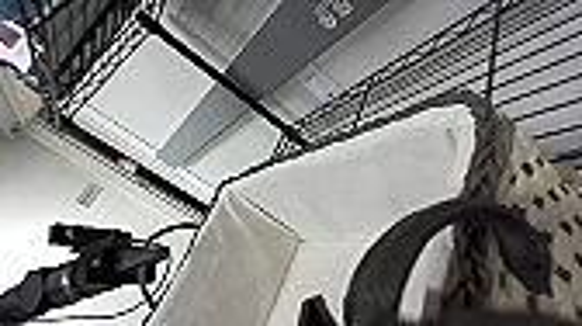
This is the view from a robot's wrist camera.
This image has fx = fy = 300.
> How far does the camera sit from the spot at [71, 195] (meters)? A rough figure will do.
Roughly 2.37 meters.
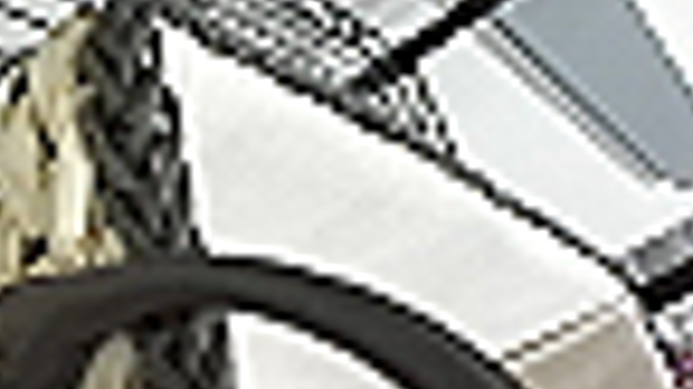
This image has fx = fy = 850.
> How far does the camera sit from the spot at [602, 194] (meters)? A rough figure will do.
Roughly 1.51 meters.
